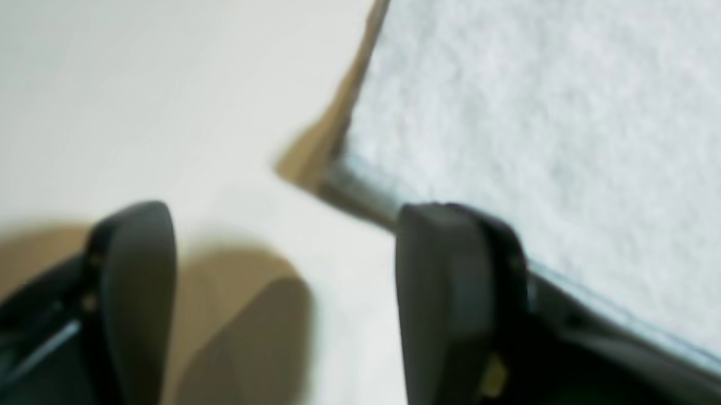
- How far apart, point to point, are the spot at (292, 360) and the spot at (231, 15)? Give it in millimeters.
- About 100 millimeters
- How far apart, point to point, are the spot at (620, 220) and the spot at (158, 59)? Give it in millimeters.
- About 146 millimeters
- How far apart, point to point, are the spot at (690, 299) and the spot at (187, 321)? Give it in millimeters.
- About 152 millimeters
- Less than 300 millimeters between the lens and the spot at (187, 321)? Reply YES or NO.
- YES
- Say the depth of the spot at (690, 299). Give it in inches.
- About 7.1 inches
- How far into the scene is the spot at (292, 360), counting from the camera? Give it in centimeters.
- About 12.4 centimeters
